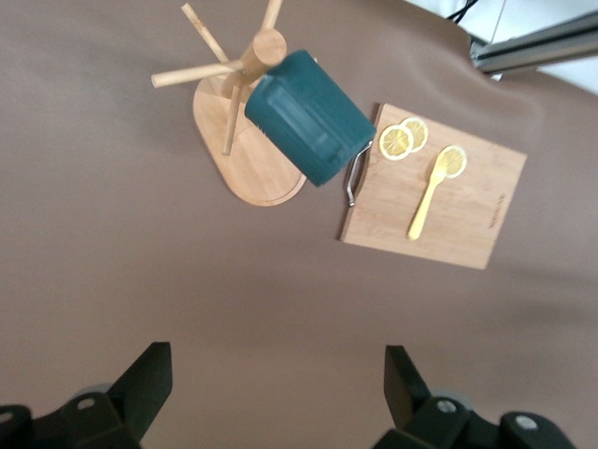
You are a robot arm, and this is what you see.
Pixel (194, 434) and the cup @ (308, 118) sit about 0.633m from each other.
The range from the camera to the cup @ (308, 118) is 0.250m.
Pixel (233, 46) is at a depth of 0.515m.
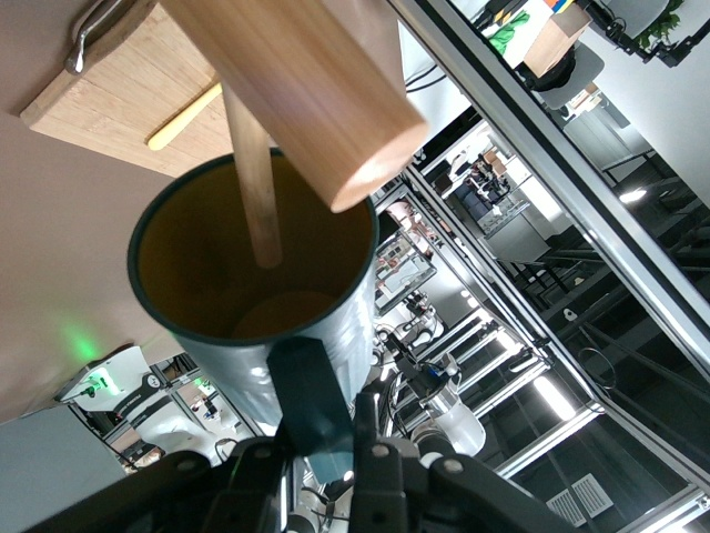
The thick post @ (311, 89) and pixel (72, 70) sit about 0.383m from each other.
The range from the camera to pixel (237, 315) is 0.199m.
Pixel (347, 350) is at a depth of 0.137m.
